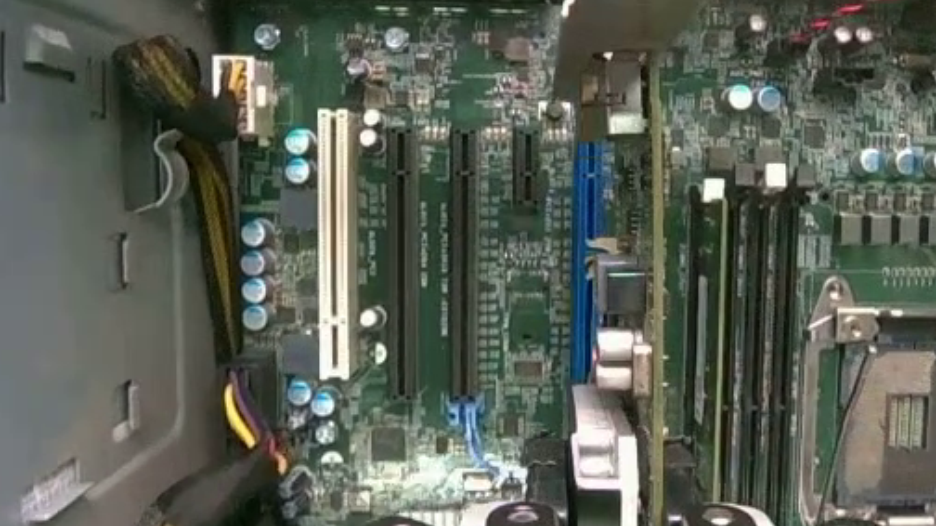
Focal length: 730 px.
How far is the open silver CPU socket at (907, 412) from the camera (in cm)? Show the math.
Real span ≈ 7.6 cm
Edge pixels: (905, 516), (910, 307)
Span in the image = √((910 − 905)² + (516 − 307)²) = 209 px
Distance = focal length × real span / span in the image = 730 × 7.6 / 209 = 26.5 cm
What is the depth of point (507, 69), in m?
0.243
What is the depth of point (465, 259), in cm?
24.5
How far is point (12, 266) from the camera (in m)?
0.144
